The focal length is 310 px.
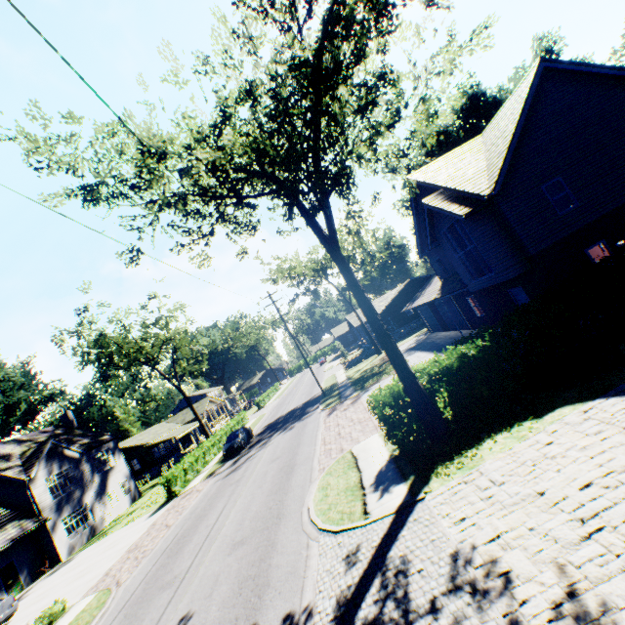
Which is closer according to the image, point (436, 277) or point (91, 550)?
point (91, 550)

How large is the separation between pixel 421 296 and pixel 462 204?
634 inches

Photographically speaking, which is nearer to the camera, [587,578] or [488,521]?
[587,578]

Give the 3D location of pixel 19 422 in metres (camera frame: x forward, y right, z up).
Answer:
(55.00, -51.65, -19.34)

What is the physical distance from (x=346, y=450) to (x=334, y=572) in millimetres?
6734

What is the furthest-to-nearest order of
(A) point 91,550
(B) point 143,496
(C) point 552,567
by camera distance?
(B) point 143,496
(A) point 91,550
(C) point 552,567

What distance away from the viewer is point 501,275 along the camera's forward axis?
50.2 feet

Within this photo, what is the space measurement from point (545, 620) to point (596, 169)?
18067 mm

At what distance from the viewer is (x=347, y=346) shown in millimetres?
74438

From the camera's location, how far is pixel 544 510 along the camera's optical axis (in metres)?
5.83

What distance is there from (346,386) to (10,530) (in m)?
27.2

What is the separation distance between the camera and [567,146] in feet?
48.3

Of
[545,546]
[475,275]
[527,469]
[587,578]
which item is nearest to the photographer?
[587,578]

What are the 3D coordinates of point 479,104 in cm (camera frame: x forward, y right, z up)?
(4384, 2350, 2925)

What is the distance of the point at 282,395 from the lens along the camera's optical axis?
58.6 m

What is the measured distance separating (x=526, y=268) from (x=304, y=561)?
49.4 feet

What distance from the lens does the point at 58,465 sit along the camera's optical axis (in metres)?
27.2

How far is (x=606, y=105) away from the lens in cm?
1483

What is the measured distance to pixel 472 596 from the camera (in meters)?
5.04

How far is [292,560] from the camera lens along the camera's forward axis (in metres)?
8.49

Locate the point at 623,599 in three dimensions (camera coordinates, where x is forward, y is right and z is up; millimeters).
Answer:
(3998, 3979, -3667)

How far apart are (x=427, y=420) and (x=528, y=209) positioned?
11.3 meters

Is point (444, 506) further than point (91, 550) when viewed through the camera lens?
No
